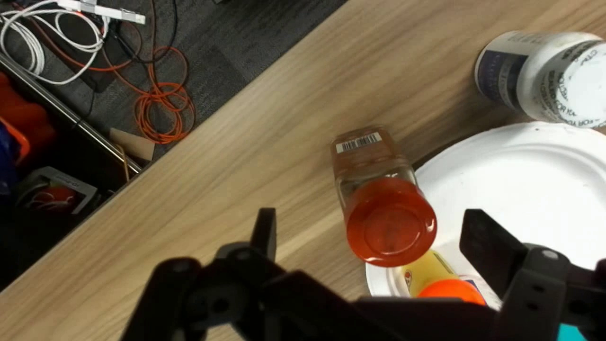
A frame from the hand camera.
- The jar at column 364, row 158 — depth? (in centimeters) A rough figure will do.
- Approximately 20 centimeters.
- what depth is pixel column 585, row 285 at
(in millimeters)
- Around 110 millimeters.
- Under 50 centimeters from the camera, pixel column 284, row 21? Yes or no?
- No.
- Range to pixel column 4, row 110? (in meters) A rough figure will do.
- Roughly 1.12 meters from the viewpoint.
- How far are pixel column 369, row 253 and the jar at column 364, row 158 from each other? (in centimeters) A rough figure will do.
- Around 6 centimeters.
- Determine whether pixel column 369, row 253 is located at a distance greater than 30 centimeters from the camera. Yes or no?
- No.
